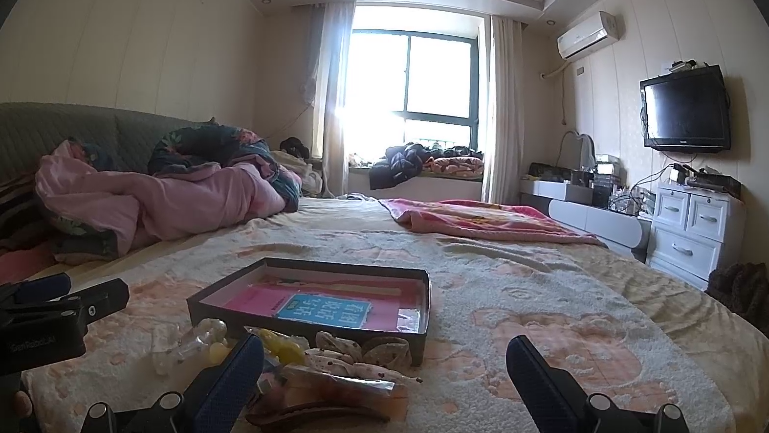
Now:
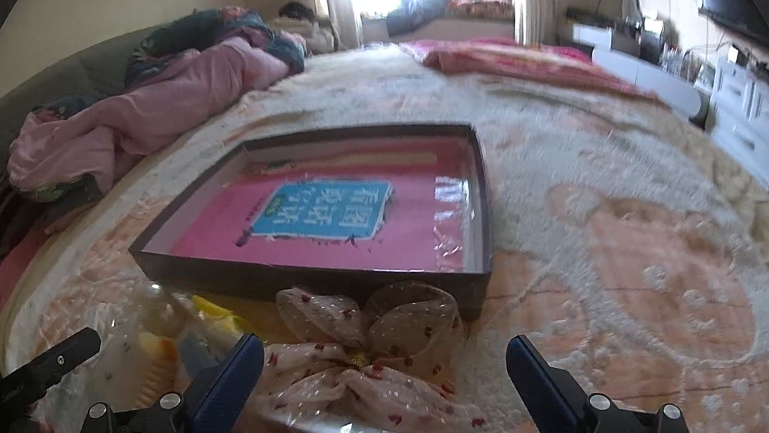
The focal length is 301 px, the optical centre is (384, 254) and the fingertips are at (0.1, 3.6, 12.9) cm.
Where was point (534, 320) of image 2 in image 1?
[452, 367]
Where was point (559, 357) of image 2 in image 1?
[466, 380]
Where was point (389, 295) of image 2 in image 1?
[375, 342]
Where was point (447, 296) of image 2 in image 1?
[404, 341]
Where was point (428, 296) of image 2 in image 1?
[394, 341]
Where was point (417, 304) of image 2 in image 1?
[389, 344]
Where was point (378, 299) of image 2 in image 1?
[367, 345]
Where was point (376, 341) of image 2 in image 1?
[367, 358]
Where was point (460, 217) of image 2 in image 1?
[413, 325]
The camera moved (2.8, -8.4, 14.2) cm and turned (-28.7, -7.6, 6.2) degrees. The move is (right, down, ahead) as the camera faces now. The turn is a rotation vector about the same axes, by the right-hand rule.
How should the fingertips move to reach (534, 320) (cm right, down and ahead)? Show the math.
Same point in image 1: (452, 367)
Lens distortion: significant, but it mostly cancels in the depth
With the camera's turn undone = (452, 367) rotated by (28.7, 7.6, -6.2) degrees = (495, 202)
Shift in y = 202 - 320 = -118 px
Pixels from centre = 202 - 254 = -52 px
Depth = (focal length * move down - pixels from centre * move ahead) / shift = (301 * (-8.4) - (-52) * 14.2) / (-118) = (-2528.4 - (-738.4)) / (-118) = -1790 / (-118) = 15.2 cm
Right of the camera ~ 8.5 cm
Down from the camera ~ 3.7 cm
From the fingertips = (right, down, depth) - fingertips = (8.5, 3.7, 15.2) - (0.1, 3.6, 12.9) = (8.4, 0.1, 2.3) cm
Between the fingers? no
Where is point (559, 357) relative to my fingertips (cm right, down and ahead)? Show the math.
Same point in image 1: (466, 380)
Lens distortion: significant, but it mostly cancels in the depth
With the camera's turn undone = (466, 380) rotated by (28.7, 7.6, -6.2) degrees = (509, 213)
Shift in y = 213 - 357 = -144 px
Pixels from centre = 213 - 254 = -41 px
Depth = (focal length * move down - pixels from centre * move ahead) / shift = (301 * (-8.4) - (-41) * 14.2) / (-144) = (-2528.4 - (-582.2)) / (-144) = -1946.2 / (-144) = 13.5 cm
Right of the camera ~ 9.4 cm
Down from the camera ~ 5.5 cm
From the fingertips = (right, down, depth) - fingertips = (9.4, 5.5, 13.5) - (0.1, 3.6, 12.9) = (9.3, 1.9, 0.6) cm
Between the fingers? no
